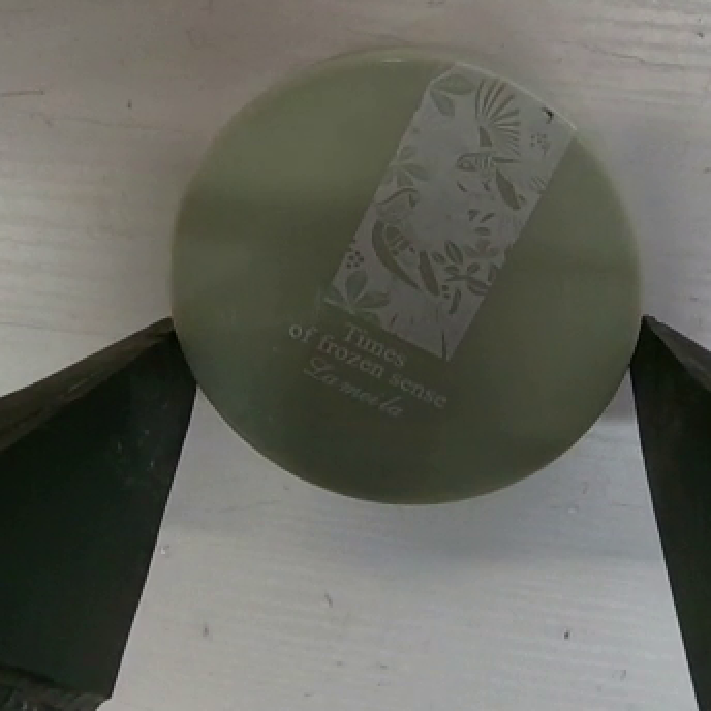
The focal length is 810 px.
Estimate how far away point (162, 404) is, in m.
0.13
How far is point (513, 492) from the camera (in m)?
0.17
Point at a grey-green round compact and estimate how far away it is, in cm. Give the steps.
Position in the image: (408, 220)
Edges: (174, 275), (637, 275)
Apparent size = 637 - 174 = 463 px
True size ≈ 7.2 cm
Depth = focal length × true size / apparent size = 810 × 7.2 / 463 = 12.6 cm
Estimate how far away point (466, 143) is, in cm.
11.7
